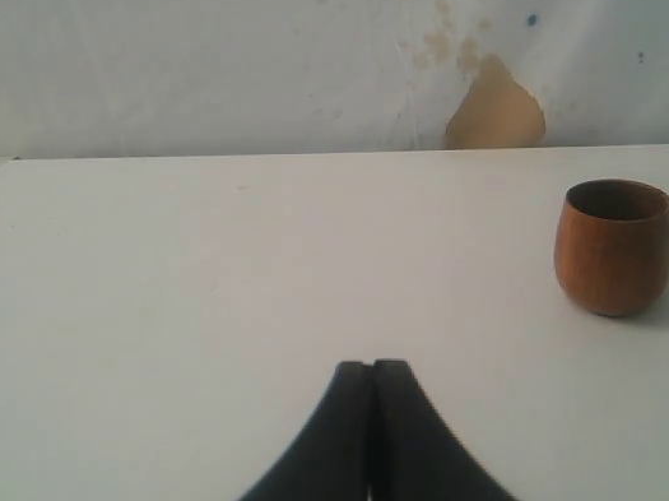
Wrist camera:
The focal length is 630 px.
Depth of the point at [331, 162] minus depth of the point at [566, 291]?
roughly 288 millimeters
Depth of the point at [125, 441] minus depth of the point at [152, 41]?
roughly -348 millimeters
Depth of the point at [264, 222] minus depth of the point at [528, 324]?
roughly 173 millimeters
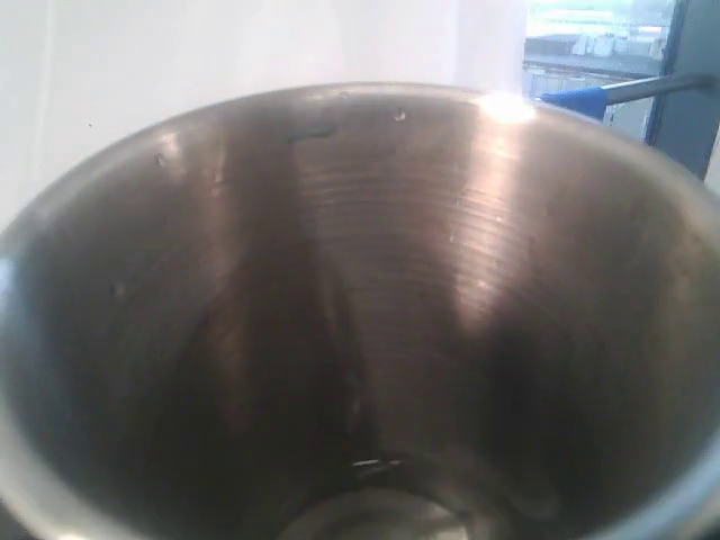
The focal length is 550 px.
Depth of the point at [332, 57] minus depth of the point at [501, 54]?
roughly -118 millimeters
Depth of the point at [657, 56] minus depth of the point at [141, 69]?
roughly 1621 millimeters
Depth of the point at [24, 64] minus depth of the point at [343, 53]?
roughly -134 millimeters
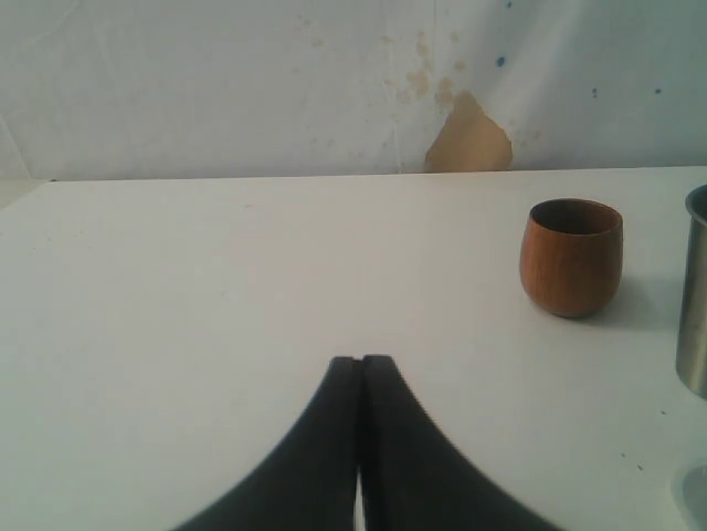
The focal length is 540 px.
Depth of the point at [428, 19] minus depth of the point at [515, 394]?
roughly 279 millimeters
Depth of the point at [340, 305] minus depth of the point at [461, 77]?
roughly -199 millimeters
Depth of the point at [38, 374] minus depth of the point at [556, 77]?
roughly -230 millimeters
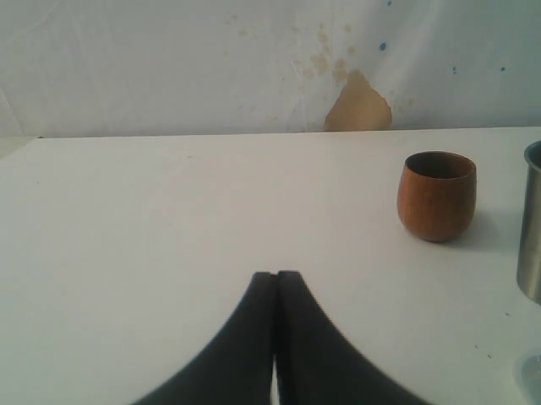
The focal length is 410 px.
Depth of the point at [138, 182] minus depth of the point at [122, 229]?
roughly 107 millimeters
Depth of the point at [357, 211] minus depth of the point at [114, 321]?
roughly 120 millimeters
